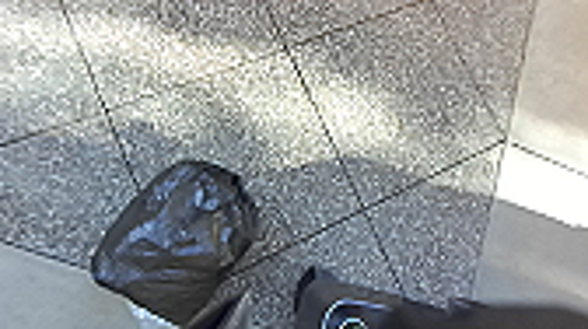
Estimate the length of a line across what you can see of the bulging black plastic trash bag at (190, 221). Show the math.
Actual size ≈ 31.1 cm
Opposite edges: (133, 299), (227, 173)
Size in pixels = sqrt((227 - 133)^2 + (299 - 173)^2) = 157 px
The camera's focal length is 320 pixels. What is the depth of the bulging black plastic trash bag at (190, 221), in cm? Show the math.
Depth = focal length * actual size / size in pixels = 320 * 31.1 / 157 = 63.4 cm
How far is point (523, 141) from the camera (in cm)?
109.2
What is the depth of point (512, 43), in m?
1.164
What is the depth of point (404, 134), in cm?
101.4
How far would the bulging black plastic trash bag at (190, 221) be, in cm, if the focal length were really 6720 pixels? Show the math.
Depth = focal length * actual size / size in pixels = 6720 * 31.1 / 157 = 1331.2 cm
